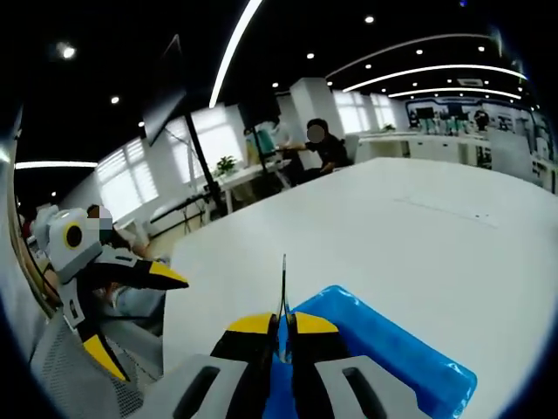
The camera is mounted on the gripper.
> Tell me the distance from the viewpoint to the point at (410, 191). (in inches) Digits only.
16.8
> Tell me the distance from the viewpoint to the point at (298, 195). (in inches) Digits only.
25.9
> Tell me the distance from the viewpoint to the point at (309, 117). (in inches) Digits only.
132.0
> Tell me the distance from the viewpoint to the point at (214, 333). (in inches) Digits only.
7.9
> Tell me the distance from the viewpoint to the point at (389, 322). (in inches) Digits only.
4.2
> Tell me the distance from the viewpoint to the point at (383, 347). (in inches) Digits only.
4.4
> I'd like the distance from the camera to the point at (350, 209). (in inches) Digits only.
17.2
